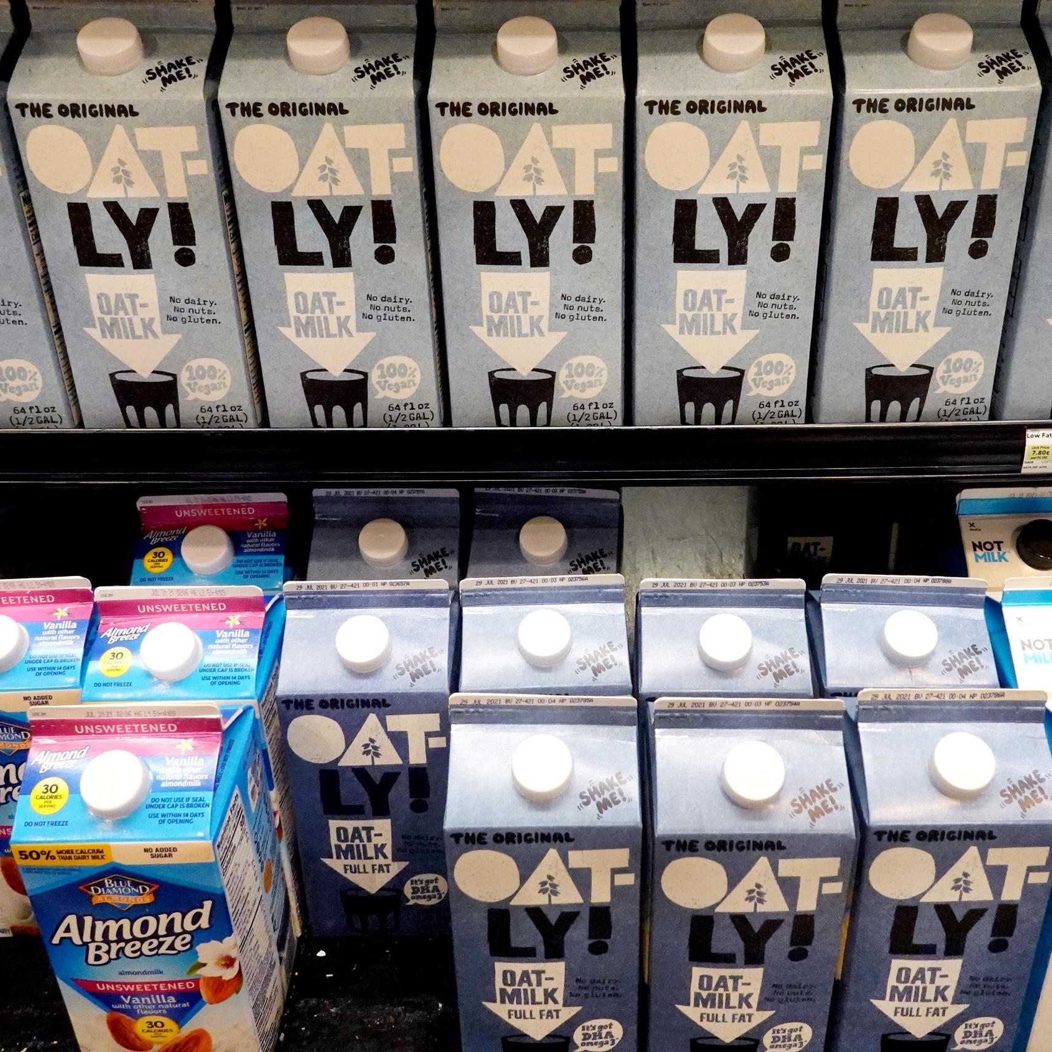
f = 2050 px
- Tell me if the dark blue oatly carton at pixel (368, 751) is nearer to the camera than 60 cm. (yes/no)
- No.
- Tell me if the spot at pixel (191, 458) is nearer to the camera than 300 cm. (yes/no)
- Yes.
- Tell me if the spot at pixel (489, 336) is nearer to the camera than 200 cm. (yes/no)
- Yes.
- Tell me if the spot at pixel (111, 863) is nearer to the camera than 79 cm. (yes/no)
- No.
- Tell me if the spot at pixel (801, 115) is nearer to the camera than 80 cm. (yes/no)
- No.
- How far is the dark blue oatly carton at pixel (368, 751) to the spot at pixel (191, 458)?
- About 20.2 cm.
